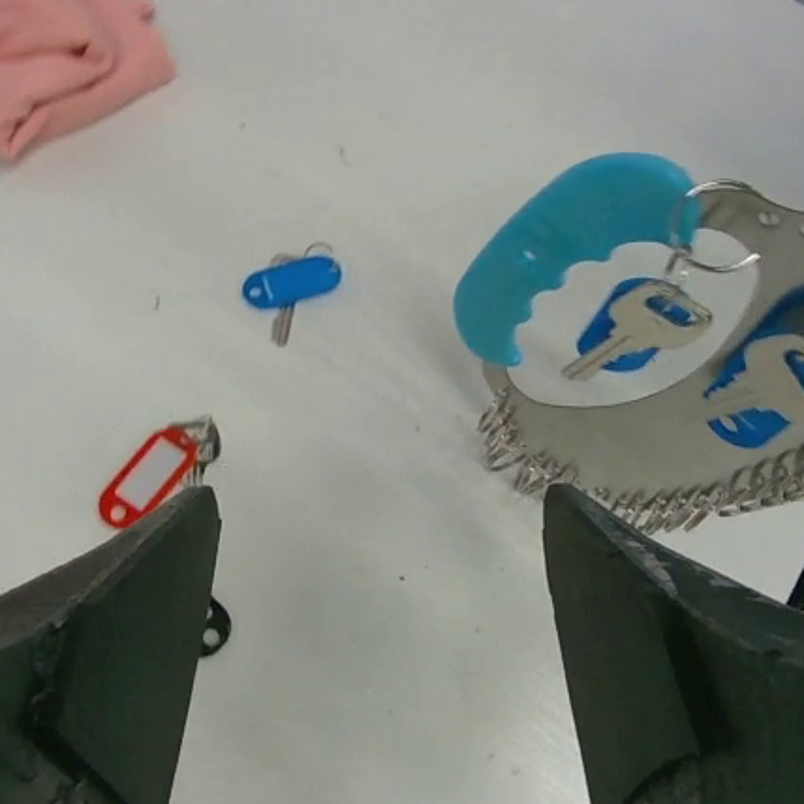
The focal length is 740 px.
the blue-tagged key at (295, 280) lateral offset relative to the gripper ... left: 4 cm
the red tag left or right of hand ... left
gripper advance needed to reach the red tag ... 9 cm
